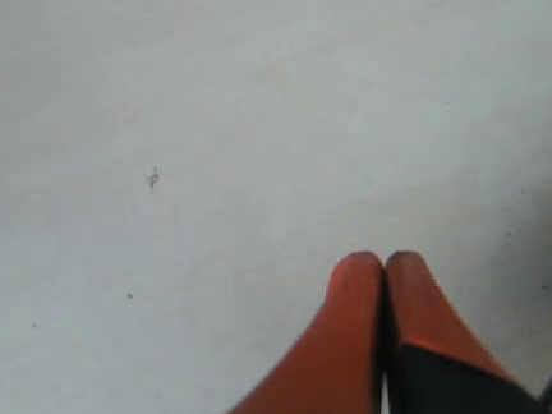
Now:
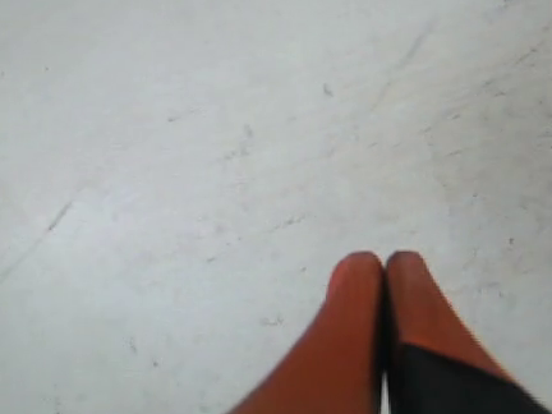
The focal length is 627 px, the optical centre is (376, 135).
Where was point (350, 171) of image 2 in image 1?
out of view
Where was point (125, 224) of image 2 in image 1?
out of view
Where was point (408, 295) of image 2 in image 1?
on the gripper
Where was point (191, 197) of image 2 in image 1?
out of view
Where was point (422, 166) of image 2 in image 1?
out of view
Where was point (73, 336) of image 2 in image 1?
out of view
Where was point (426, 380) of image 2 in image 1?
on the gripper
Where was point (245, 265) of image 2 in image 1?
out of view
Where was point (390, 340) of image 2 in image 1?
on the gripper
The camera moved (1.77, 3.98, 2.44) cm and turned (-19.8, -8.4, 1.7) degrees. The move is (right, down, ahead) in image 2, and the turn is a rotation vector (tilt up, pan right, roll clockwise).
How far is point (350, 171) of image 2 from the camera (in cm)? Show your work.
Same point in image 1: out of view, so can't triangulate
Depth by eye ≈ 19.4 cm
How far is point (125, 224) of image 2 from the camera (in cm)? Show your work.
Same point in image 1: out of view, so can't triangulate
Depth by eye ≈ 20.5 cm
